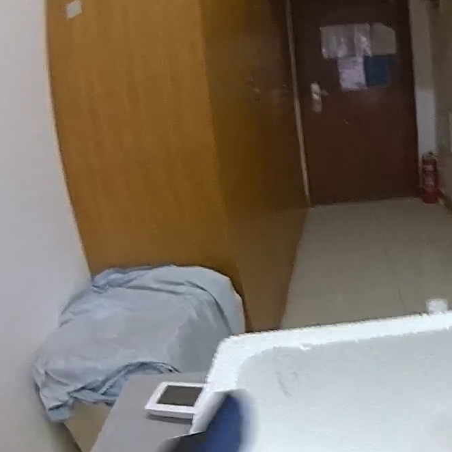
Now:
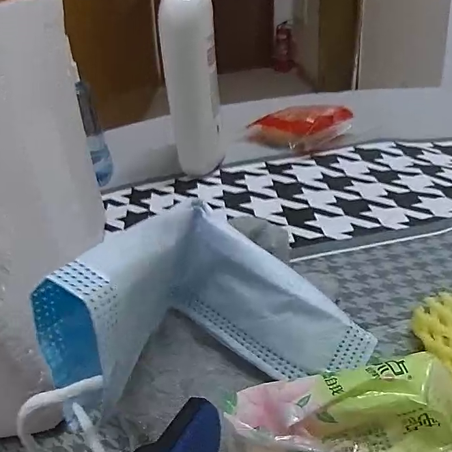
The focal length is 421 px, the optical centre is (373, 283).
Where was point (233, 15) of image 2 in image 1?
[378, 142]
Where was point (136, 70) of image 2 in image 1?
[291, 195]
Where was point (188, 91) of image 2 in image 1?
out of view
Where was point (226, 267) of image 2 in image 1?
out of view
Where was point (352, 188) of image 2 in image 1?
out of view
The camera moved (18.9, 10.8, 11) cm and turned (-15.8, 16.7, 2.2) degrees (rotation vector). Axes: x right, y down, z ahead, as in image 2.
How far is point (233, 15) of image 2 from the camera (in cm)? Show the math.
In image 1: (378, 142)
Lens distortion: too large to triangulate
Depth ≈ 290.1 cm
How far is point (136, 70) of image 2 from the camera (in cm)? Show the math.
In image 1: (291, 195)
Lens distortion: too large to triangulate
Depth ≈ 215.3 cm
